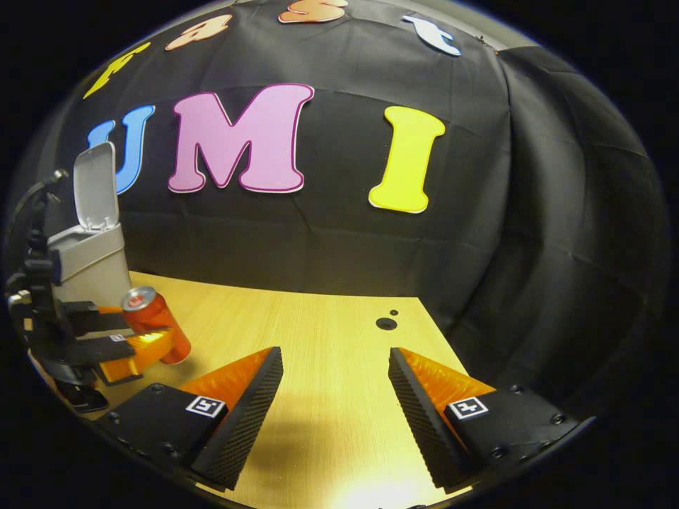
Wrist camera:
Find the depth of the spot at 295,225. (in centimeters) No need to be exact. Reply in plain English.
That's 55 cm.
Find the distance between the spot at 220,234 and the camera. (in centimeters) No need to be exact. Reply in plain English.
It's 54 cm away.
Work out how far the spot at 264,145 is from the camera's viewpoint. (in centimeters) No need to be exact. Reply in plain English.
43 cm from the camera.
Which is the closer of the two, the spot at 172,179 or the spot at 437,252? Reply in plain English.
Looks like the spot at 172,179.
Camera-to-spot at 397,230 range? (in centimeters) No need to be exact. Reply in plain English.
59 cm or so.
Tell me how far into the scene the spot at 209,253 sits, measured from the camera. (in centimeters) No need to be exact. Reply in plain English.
Depth: 57 cm.
